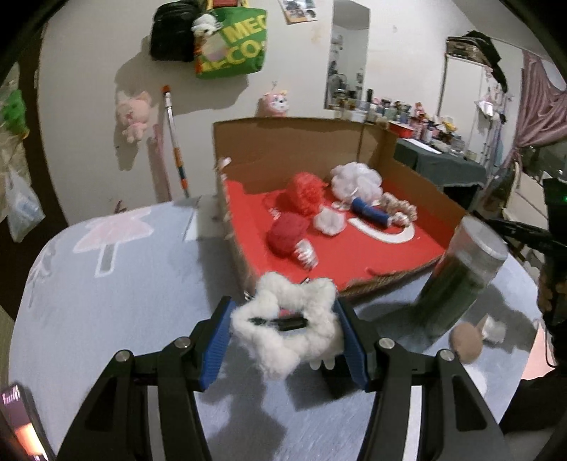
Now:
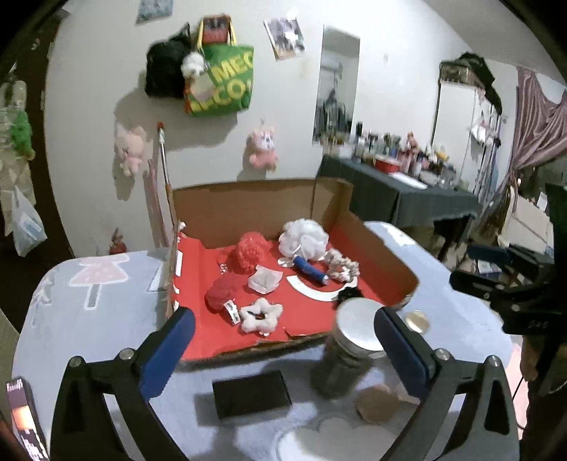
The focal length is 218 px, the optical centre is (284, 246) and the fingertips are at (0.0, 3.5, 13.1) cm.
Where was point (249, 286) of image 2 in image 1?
[315, 227]
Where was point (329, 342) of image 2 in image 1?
[446, 265]
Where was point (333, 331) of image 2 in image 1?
[453, 253]
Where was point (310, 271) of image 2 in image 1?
[372, 213]
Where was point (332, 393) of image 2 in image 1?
[436, 331]
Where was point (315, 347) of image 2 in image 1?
[400, 288]
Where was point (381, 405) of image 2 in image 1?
[472, 341]
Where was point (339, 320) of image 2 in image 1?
[472, 234]
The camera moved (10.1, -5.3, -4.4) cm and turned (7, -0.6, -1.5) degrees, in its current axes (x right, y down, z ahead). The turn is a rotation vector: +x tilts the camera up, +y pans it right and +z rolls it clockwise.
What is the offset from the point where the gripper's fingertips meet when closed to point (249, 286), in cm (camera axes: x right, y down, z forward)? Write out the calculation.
Same point in image 1: (315, 227)
Lens distortion: small
Corrected for the turn = (315, 227) rotated by (-7, 0.6, 1.5) degrees = (317, 255)
Parallax in x = 317 − 249 = 68 px
Pixels from centre = 317 − 284 = 33 px
Depth = (focal length × move right − pixels from centre × move ahead) ÷ parallax = (218 × 10.1 − 33 × (-4.4)) ÷ 68 = (2201.8 − (-145.2)) ÷ 68 = 2347 ÷ 68 = 34.5 cm
Right of the camera ≈ -5.6 cm
Down from the camera ≈ 6.5 cm
From the fingertips = (right, down, depth) − fingertips = (-5.6, 6.5, 34.5) − (0.0, 3.5, 13.1) = (-5.6, 3.0, 21.4) cm
Is that point where the fingertips would close? no
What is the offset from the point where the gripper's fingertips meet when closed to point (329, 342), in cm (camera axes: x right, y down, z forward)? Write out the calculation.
Same point in image 1: (446, 265)
Lens distortion: too large to triangulate
Depth by eye ≈ 18.3 cm
Right of the camera ≈ 4.2 cm
Down from the camera ≈ 8.8 cm
From the fingertips = (right, down, depth) − fingertips = (4.2, 8.8, 18.3) − (0.0, 3.5, 13.1) = (4.2, 5.3, 5.2) cm
Is that point where the fingertips would close? no
